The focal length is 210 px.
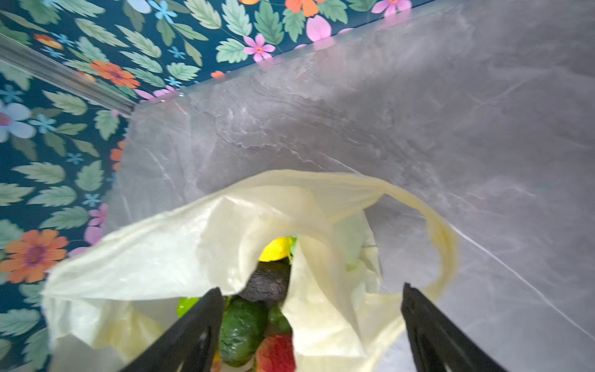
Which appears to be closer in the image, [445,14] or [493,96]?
[493,96]

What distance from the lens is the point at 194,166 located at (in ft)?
1.37

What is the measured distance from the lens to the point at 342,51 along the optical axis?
0.34m

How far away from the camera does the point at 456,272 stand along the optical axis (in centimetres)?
21.2

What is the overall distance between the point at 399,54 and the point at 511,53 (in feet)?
0.40

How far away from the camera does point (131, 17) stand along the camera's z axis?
36.3cm

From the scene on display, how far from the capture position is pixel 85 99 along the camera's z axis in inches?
21.45

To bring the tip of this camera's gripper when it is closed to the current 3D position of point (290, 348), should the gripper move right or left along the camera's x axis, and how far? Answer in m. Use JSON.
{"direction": "left", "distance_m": 0.022}

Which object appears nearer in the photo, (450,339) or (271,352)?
(450,339)

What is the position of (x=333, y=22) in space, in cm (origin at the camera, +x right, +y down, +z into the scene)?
(3.7, -24.6, 34.9)

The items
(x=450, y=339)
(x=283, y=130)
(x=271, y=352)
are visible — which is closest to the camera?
(x=450, y=339)

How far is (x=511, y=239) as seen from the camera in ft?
0.67

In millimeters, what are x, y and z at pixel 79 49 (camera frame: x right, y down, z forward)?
(-483, -253, 435)

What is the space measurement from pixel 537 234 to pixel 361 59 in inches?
11.25

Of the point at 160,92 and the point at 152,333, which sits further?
the point at 160,92

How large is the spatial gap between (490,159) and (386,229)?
0.13 meters

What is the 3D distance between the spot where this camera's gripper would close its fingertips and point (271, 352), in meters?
0.19

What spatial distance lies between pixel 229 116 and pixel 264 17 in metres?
0.17

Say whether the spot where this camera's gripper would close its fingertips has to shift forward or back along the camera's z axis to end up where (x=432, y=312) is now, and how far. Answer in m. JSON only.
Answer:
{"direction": "back", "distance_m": 0.018}

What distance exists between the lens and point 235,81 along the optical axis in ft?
1.39

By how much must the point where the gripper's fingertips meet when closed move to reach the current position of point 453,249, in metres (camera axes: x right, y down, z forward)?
(0.147, 0.017, 0.121)

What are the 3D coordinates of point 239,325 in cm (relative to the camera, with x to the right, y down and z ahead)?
(-8.4, 16.0, 24.5)

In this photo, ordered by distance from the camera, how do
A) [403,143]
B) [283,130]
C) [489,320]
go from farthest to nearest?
[283,130]
[403,143]
[489,320]

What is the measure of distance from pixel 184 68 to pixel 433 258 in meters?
0.57

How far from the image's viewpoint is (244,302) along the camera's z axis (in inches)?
10.30

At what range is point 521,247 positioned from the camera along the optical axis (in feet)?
0.65

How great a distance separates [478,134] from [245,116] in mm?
352
